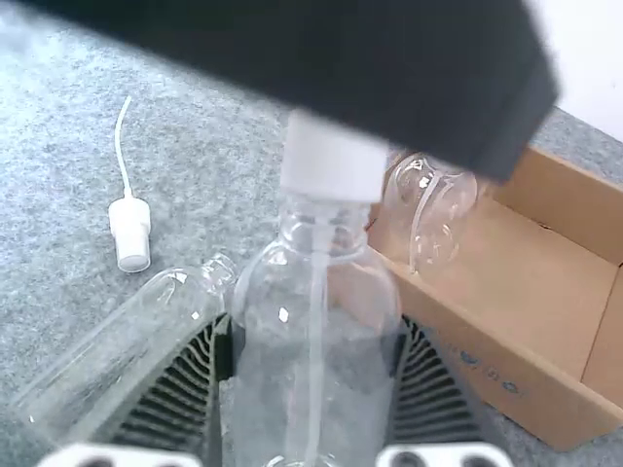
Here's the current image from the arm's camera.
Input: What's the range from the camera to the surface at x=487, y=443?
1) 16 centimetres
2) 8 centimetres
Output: 2) 8 centimetres
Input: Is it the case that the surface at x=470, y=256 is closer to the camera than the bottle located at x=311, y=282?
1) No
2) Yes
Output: 1) No
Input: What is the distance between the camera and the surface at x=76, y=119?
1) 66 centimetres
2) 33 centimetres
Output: 2) 33 centimetres
